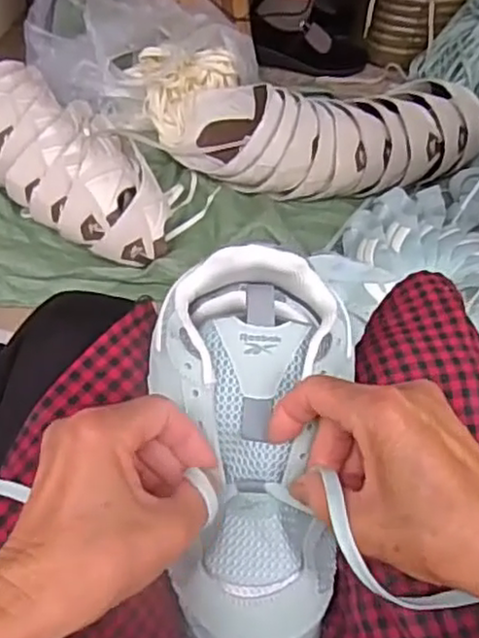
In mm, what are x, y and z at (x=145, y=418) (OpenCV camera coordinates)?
(-46, 48, 331)

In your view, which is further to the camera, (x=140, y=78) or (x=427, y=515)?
(x=140, y=78)

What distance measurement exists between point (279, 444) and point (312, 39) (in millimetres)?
1070

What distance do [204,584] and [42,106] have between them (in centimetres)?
75.2

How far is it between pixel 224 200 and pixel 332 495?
0.74 m

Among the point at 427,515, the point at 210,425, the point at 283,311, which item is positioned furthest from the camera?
the point at 283,311

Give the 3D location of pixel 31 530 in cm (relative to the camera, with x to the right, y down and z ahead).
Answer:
(-9.0, 9.2, 29.4)

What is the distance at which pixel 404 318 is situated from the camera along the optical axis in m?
0.43

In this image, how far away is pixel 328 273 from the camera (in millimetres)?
808

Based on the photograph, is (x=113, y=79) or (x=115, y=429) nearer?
(x=115, y=429)

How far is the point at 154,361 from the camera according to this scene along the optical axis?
39.5 centimetres

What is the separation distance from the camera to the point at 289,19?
122.1 cm

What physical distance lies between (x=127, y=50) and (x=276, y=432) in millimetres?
924

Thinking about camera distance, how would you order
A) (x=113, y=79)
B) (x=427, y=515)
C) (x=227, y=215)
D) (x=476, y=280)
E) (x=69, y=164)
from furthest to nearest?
1. (x=113, y=79)
2. (x=227, y=215)
3. (x=69, y=164)
4. (x=476, y=280)
5. (x=427, y=515)

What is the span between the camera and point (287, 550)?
0.36 meters

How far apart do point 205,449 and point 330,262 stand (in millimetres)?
489

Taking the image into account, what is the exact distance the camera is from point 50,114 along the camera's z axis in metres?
0.92

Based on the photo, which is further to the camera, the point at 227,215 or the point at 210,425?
the point at 227,215

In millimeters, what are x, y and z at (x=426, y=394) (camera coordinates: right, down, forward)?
(86, 35, 311)

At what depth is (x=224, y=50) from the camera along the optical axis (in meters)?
1.09

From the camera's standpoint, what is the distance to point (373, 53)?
4.227 feet

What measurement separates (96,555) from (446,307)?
0.854 feet

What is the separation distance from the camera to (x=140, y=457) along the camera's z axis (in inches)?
14.32
